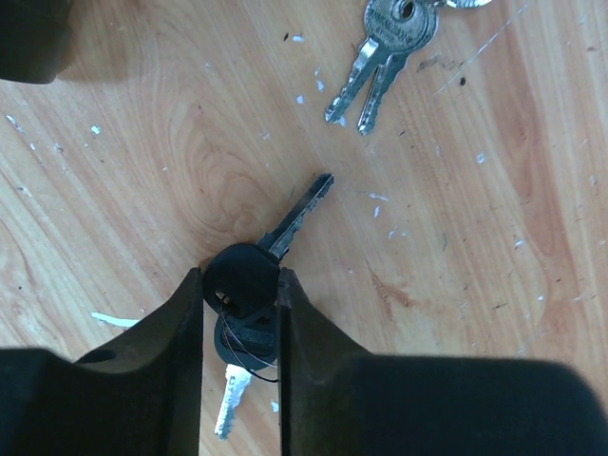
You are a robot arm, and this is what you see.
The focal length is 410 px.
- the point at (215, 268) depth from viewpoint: 6 inches.
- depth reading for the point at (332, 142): 5 inches.
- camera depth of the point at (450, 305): 7 inches.
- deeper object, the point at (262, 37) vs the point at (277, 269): The point at (277, 269).
